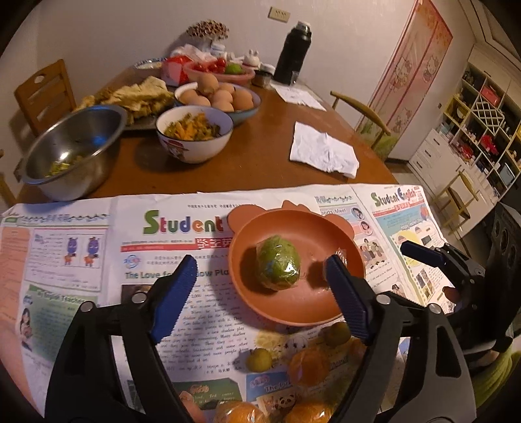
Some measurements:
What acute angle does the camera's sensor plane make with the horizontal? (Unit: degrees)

40 deg.

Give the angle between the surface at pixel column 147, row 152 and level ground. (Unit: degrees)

0 deg.

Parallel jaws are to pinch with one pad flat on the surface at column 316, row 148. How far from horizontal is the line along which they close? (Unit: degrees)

85 deg.

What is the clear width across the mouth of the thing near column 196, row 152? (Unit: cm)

11 cm.

